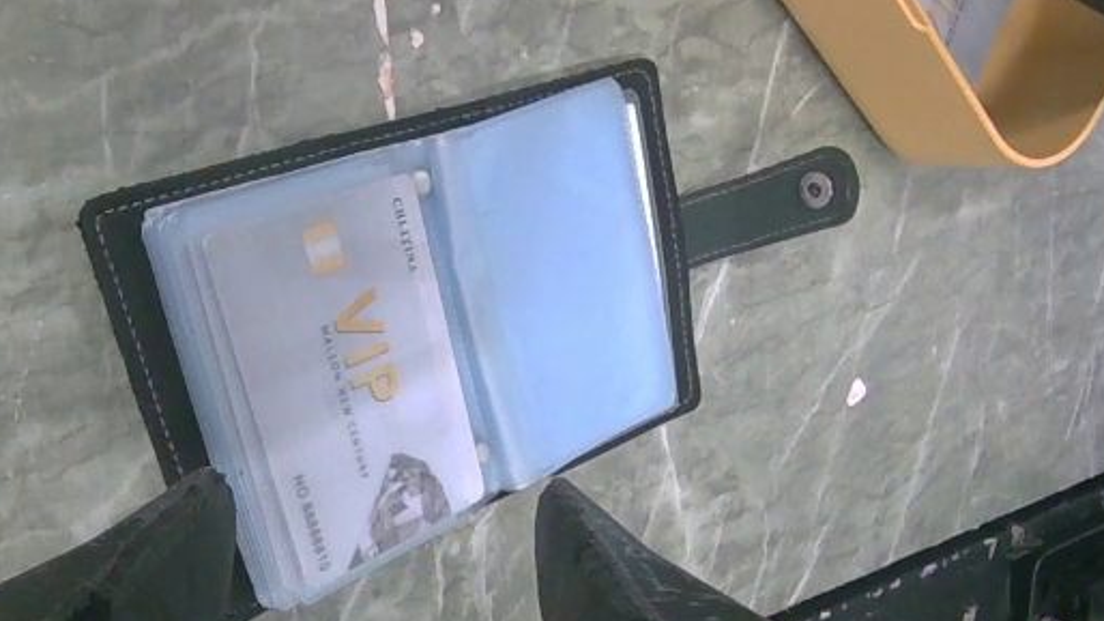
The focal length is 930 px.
- Looking at this picture, how long is the white VIP card at pixel (318, 269) in cm? Reply in plain English.
- That's around 8.6 cm.
- What depth would a depth sensor at the camera report for the white VIP card at pixel (318, 269) in cm? Reply in plain English.
- I'd say 20.7 cm.
